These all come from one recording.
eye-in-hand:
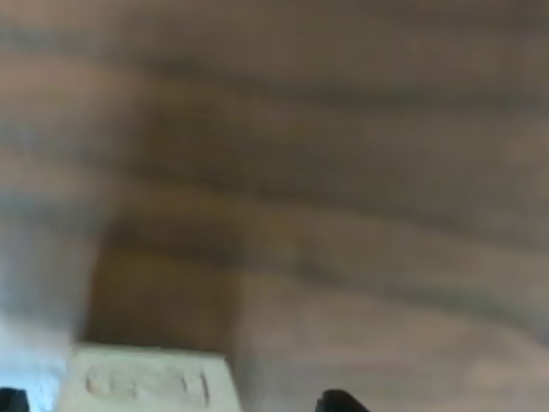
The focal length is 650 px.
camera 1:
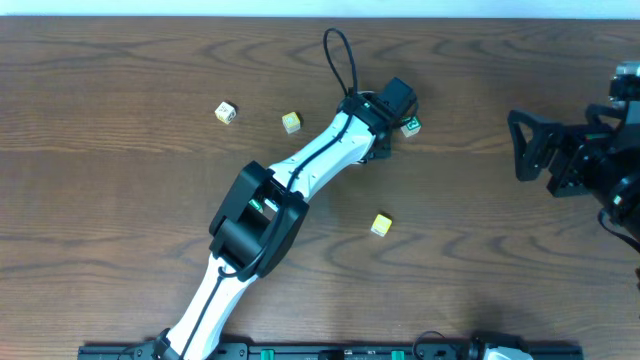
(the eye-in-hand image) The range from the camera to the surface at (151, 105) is 11.2 cm.
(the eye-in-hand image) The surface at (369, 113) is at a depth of 12.0 cm.
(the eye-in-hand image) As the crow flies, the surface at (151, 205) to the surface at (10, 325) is 3.5 cm.
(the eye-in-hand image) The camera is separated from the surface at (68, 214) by 11.2 cm.
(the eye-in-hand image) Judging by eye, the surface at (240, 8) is 11.3 cm from the camera.
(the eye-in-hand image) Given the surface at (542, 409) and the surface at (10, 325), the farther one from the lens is the surface at (542, 409).
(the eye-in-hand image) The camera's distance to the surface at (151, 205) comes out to 11.5 cm.
